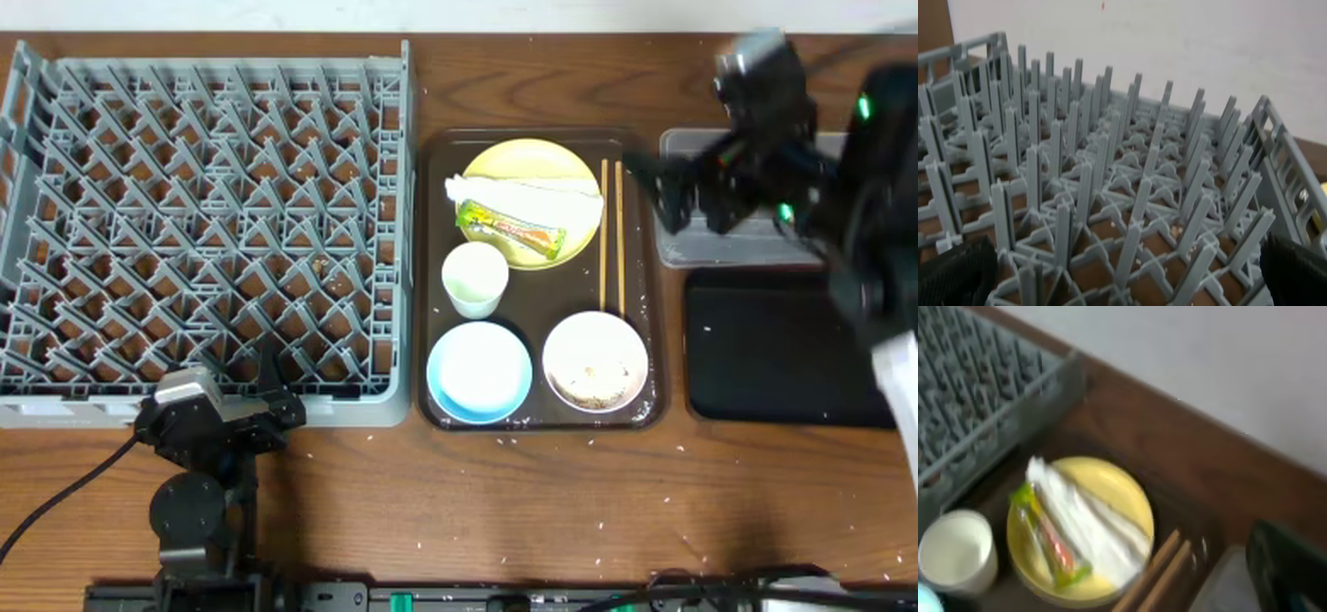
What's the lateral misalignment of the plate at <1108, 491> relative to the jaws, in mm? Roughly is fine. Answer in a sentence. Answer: It's 47 mm to the right.
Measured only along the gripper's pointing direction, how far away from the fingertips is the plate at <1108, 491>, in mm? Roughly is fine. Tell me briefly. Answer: Approx. 324 mm.
